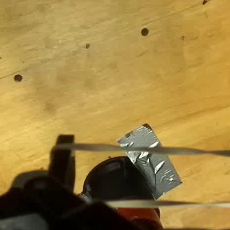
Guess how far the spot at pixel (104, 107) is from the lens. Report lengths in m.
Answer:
Around 0.467 metres
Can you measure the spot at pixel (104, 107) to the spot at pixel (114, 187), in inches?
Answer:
Around 4.1 inches
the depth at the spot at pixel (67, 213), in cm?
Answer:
Around 9.4 centimetres
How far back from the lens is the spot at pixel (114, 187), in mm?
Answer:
Around 475 millimetres
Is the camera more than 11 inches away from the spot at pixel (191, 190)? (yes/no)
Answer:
Yes
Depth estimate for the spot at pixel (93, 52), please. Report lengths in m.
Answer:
Around 0.427 metres
